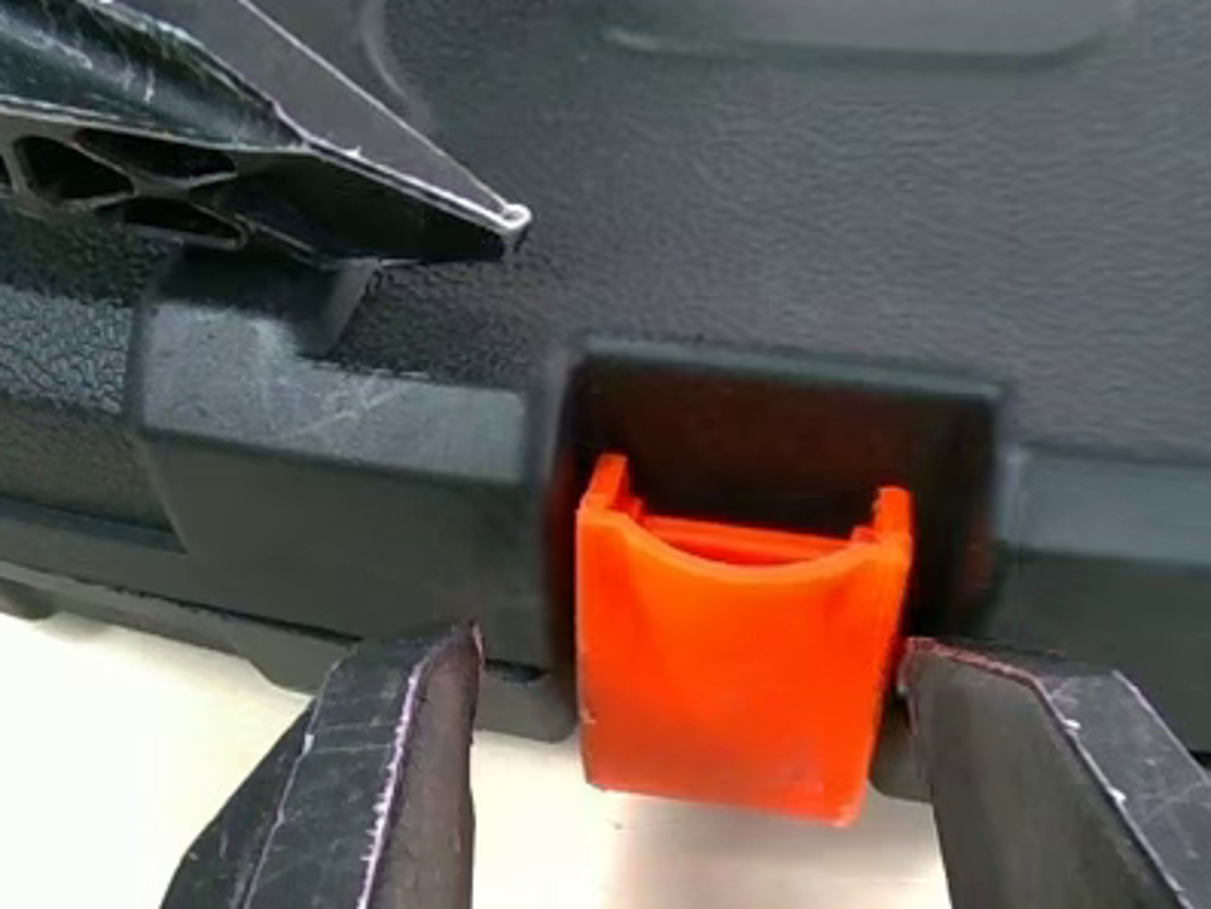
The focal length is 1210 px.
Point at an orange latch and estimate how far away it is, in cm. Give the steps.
Position in the image: (733, 645)
Opposite edges: (577, 621), (889, 658)
Apparent size = √((889 − 577)² + (658 − 621)²) = 314 px
Physical size ≈ 2.8 cm
Distance from the camera = focal length × physical size / apparent size = 1210 × 2.8 / 314 = 10.8 cm
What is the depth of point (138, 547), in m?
0.127
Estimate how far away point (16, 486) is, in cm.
12.8
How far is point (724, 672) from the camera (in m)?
0.109
